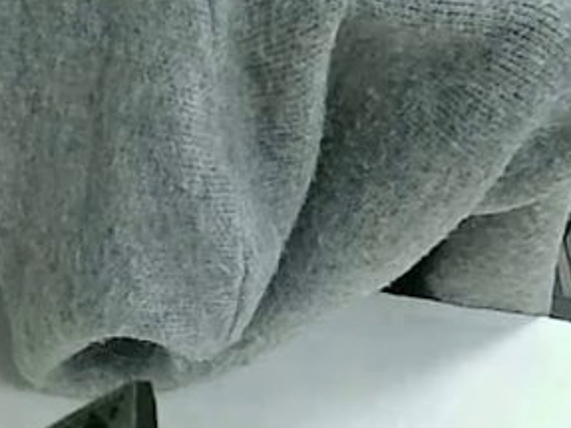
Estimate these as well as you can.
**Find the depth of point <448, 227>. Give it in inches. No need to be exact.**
14 inches

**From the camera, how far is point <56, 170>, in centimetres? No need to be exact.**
35 centimetres

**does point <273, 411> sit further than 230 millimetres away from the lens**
yep

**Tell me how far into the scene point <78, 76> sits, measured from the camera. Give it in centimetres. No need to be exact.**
33 centimetres

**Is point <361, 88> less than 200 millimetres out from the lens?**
nope

